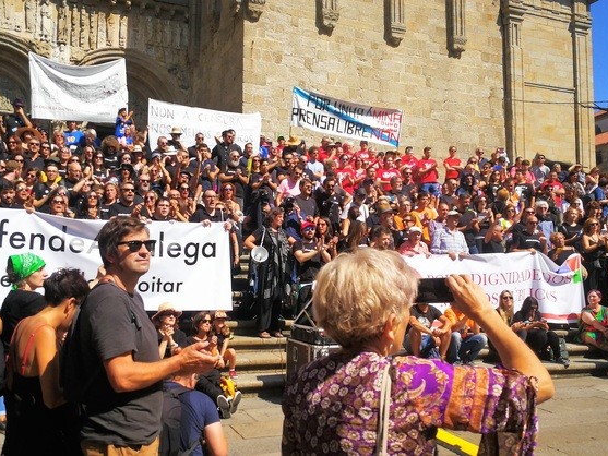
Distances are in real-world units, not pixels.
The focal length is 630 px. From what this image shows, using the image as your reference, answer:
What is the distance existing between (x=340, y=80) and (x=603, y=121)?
188 ft

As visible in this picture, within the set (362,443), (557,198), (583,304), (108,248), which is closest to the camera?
(362,443)

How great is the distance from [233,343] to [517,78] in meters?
15.5

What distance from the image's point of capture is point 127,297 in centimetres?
258

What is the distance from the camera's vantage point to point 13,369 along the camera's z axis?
10.8 feet

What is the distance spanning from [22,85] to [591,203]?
1435cm

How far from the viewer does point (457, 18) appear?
62.2 feet

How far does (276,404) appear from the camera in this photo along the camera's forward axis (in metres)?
6.49

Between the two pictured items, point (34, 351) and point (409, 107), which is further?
point (409, 107)

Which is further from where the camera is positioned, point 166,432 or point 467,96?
point 467,96

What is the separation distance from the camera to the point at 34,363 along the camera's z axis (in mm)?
3057

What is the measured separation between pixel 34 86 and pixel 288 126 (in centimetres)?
616

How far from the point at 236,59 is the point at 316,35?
7.71 feet

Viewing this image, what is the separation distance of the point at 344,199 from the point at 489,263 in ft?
8.98

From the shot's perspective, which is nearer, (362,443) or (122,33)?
(362,443)

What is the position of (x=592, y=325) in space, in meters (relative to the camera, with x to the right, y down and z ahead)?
(4.32, 1.46, 9.58)

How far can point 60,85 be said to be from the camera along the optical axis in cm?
1386

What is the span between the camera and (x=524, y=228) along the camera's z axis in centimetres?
1046

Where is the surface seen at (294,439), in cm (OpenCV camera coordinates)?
(-3, 63, 188)

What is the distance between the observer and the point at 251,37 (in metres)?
16.2

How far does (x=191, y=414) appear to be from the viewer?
375 cm

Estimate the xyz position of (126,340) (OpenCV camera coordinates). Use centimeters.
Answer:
(-69, 44, 245)

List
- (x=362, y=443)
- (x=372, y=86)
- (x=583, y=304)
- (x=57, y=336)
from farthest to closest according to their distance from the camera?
(x=372, y=86) → (x=583, y=304) → (x=57, y=336) → (x=362, y=443)
